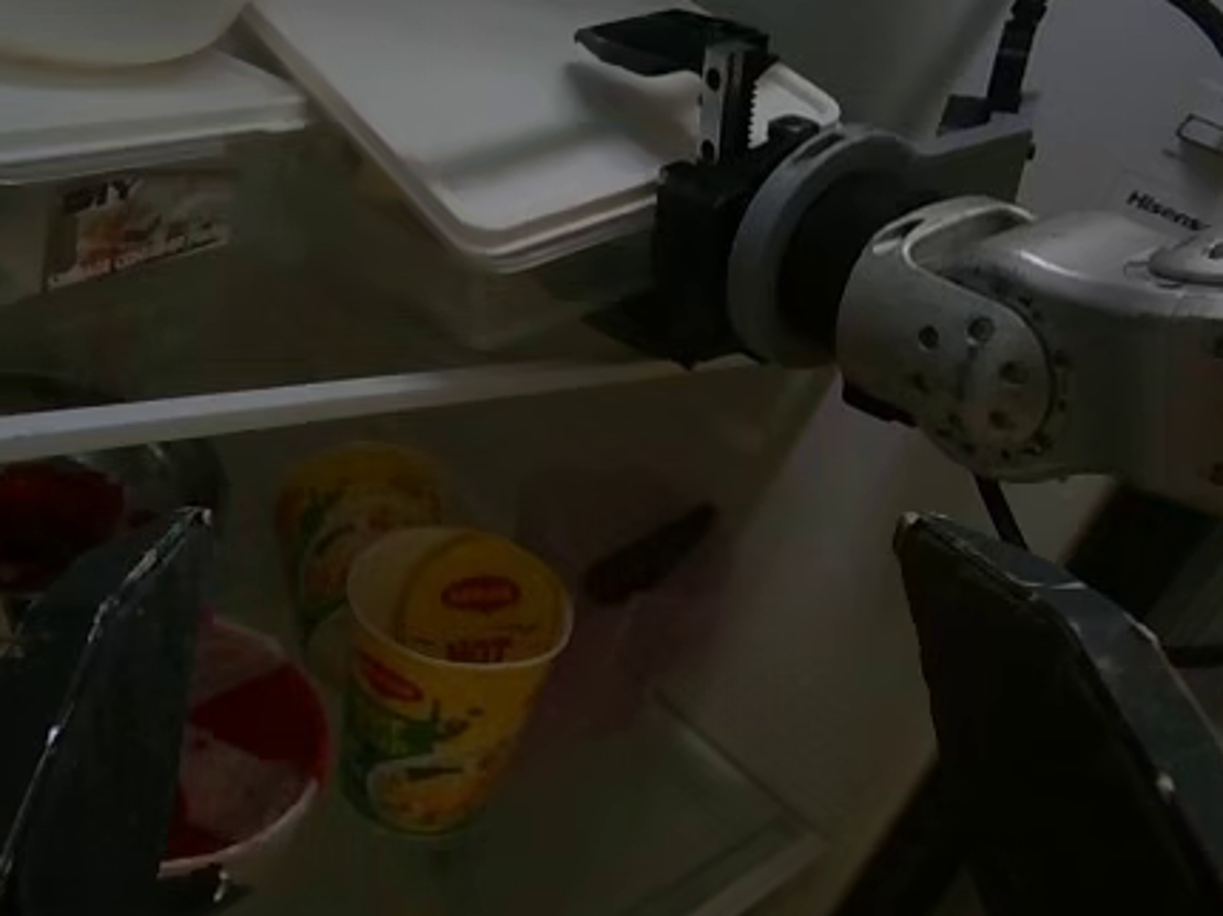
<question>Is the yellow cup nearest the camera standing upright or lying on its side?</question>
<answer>Standing upright</answer>
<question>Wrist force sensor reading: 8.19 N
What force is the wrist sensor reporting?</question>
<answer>The wrist force sensor reports 8.19 N.</answer>
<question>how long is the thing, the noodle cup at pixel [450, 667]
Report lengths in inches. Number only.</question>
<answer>4.7</answer>
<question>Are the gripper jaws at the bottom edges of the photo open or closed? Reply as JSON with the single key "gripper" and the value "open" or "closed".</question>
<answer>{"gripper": "open"}</answer>
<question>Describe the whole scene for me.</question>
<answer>A dimly lit view shows shelves that look like the inside of a fridge, with white-lidded containers on the upper level. Below are yellow noodle cups and a round red and white item. A silver and black robot arm reaches in from the right.</answer>
